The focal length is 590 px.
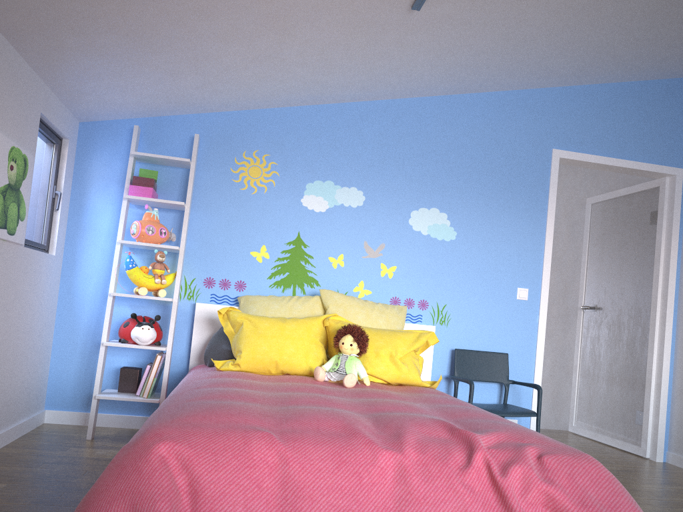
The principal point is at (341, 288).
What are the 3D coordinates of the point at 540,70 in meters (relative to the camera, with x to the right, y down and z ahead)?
(1.28, -1.40, 3.79)

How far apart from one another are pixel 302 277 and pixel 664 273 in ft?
8.72

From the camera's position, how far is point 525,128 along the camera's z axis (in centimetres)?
413

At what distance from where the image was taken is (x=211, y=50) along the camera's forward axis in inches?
113

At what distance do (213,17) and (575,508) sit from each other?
7.71 feet

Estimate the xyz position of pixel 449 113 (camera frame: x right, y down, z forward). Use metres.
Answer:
(0.74, -1.20, 4.04)

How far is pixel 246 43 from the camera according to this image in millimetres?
2849

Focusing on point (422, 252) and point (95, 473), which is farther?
point (422, 252)

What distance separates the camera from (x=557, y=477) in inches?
70.8

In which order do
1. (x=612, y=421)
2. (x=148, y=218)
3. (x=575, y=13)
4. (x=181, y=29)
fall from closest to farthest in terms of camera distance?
(x=181, y=29) → (x=575, y=13) → (x=148, y=218) → (x=612, y=421)

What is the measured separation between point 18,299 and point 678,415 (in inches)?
168

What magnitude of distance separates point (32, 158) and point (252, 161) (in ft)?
4.34

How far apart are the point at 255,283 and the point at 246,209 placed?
0.48 meters

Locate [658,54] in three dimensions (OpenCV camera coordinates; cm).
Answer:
(203, -150, 378)

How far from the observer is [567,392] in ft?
18.3

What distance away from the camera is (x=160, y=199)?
11.4 ft

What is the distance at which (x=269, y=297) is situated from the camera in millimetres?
3602

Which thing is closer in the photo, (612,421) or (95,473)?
(95,473)

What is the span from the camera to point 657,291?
433 cm

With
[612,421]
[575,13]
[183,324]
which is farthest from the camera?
[612,421]

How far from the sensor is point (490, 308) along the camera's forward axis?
4043 millimetres

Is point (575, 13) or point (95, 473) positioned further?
point (575, 13)

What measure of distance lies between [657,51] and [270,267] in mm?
2797
